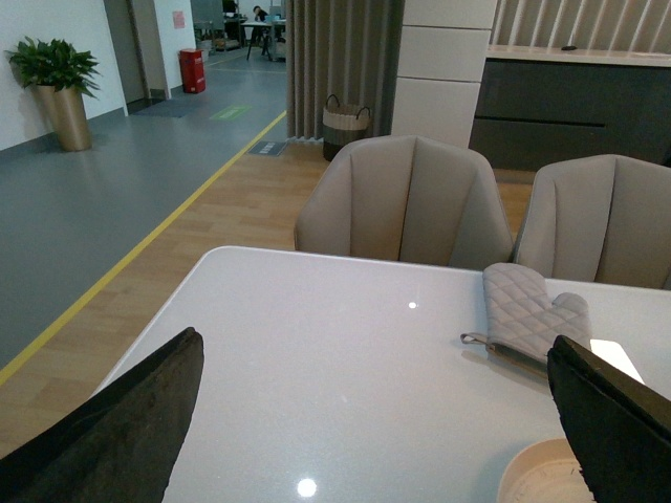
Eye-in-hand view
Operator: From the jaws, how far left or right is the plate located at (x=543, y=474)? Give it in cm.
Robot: Something like 20.3 cm to the right.
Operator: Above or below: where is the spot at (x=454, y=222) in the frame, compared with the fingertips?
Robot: The spot at (x=454, y=222) appears above the fingertips in the frame.
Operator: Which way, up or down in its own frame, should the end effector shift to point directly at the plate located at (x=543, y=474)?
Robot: Move the gripper down.
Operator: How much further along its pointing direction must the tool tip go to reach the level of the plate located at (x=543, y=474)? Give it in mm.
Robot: The plate located at (x=543, y=474) is 176 mm ahead.
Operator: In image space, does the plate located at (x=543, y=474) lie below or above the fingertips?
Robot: In the image, the plate located at (x=543, y=474) is below the fingertips.
